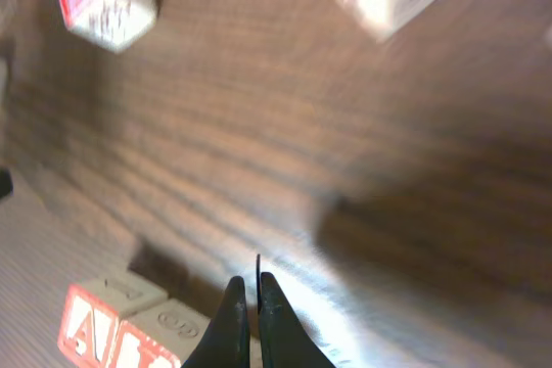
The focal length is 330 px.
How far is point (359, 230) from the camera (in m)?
0.12
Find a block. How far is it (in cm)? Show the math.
Location: (109, 21)
Edges: (66, 26), (151, 26)
Size in pixels = 151 - 66 = 85 px
Physical size ≈ 3.8 cm
Distance = focal length * physical size / size in pixels = 330 * 3.8 / 85 = 14.8 cm
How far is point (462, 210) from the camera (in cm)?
10.2
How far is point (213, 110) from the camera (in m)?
0.14
